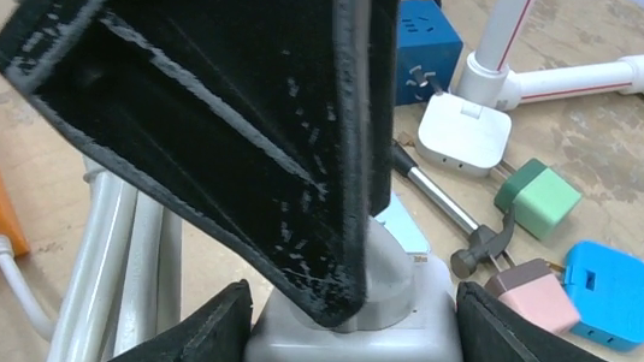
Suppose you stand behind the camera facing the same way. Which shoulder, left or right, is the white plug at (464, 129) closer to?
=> Right.
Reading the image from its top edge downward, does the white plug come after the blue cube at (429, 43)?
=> Yes.
